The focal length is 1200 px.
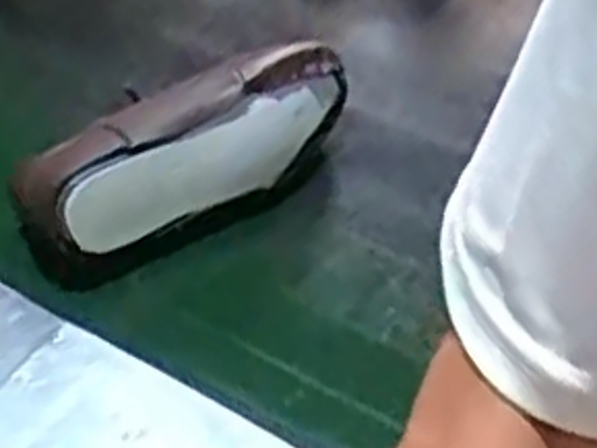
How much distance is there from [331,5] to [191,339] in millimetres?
544

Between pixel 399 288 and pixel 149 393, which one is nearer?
pixel 149 393

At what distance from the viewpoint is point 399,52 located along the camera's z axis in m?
1.27

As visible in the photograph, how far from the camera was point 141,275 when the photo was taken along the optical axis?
2.829 ft

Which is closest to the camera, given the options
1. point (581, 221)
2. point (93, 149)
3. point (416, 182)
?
point (581, 221)

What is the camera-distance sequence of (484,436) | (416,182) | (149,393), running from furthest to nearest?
(416,182) → (149,393) → (484,436)

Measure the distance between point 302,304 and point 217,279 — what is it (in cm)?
6.6

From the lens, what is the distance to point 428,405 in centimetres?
40.1

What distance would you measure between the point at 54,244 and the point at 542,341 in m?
0.52

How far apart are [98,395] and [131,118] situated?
0.23 meters

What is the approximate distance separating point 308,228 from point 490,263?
0.53 meters

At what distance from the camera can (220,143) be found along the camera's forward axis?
870 millimetres

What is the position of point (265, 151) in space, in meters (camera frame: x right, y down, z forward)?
(-0.025, -0.054, 0.895)

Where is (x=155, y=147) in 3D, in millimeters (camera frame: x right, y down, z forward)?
(-100, -54, 836)

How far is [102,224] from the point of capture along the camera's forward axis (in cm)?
82.2

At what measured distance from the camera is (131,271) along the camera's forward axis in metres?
0.86

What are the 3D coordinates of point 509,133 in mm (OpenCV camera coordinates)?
(69, -30, 400)

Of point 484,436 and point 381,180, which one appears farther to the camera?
point 381,180

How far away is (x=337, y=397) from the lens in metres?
0.79

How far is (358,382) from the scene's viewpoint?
79.6 cm

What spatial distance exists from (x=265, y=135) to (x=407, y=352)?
19.6 cm

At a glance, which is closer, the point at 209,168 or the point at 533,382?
the point at 533,382

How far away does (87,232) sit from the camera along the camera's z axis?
2.685 feet
